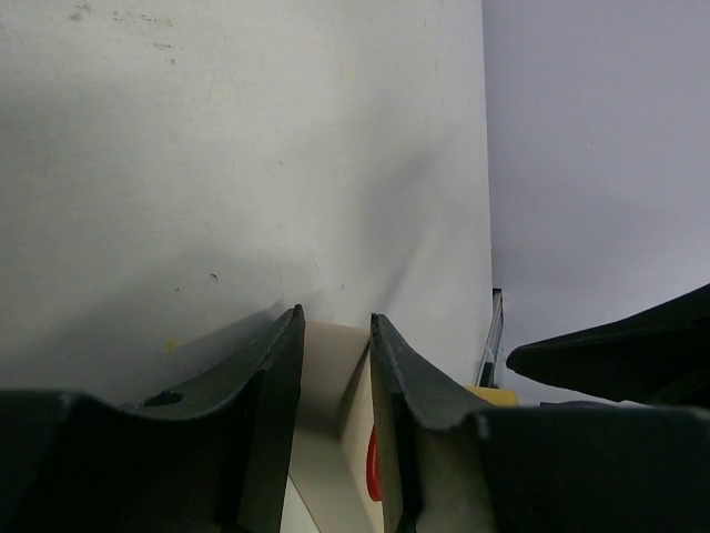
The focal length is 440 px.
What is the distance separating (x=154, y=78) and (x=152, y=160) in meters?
0.020

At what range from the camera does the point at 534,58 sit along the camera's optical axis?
598mm

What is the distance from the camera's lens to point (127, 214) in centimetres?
9.6

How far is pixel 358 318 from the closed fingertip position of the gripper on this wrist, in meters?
0.066

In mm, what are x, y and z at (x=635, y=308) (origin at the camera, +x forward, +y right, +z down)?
(687, 450, 62)

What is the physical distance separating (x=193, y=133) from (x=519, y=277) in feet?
2.334

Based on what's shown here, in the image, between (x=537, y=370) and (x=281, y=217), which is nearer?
(x=281, y=217)

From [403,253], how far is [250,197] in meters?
0.152

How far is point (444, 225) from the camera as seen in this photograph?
37.2cm

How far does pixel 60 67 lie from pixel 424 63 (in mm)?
270

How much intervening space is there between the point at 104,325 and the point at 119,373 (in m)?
0.012

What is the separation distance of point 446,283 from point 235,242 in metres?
0.283

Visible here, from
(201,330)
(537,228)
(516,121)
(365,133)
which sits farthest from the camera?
(537,228)

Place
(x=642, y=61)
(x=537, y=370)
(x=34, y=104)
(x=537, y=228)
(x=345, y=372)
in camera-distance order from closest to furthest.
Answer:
(x=34, y=104) → (x=345, y=372) → (x=537, y=370) → (x=642, y=61) → (x=537, y=228)

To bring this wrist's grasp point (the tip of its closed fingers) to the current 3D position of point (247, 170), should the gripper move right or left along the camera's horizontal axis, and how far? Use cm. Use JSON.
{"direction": "left", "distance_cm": 2.7}

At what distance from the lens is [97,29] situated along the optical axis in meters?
0.089

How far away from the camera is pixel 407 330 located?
0.287 meters

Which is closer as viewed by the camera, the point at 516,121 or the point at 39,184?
the point at 39,184

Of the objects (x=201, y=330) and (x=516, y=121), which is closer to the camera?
(x=201, y=330)

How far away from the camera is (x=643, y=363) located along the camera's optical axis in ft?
0.542

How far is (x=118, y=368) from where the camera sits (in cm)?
9.5

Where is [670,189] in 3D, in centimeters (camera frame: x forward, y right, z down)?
(59.9, 44.3, -11.2)

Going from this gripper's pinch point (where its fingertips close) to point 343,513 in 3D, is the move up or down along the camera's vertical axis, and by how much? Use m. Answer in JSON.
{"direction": "down", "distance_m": 0.076}

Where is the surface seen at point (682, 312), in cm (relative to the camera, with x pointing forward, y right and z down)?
(15.5, 11.9, 1.6)

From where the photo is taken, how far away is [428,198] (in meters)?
0.325

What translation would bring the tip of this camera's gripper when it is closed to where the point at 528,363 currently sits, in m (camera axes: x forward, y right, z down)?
(0.025, 0.076, 0.020)

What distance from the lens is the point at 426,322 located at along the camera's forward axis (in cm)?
32.7
